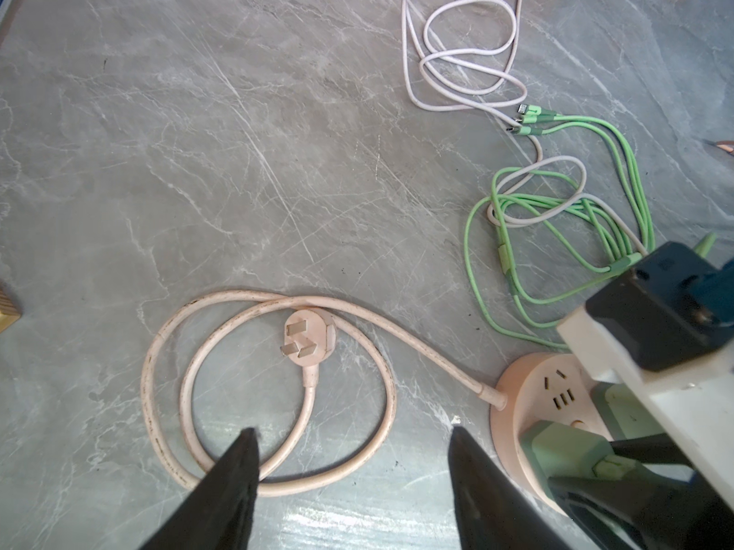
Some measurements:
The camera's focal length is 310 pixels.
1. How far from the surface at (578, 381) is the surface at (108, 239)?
0.354 m
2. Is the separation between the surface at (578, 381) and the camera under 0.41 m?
yes
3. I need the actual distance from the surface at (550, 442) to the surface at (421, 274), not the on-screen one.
0.131 m
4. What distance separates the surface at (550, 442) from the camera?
0.192 m
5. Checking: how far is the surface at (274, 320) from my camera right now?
0.228 m
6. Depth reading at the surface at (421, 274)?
0.254 m
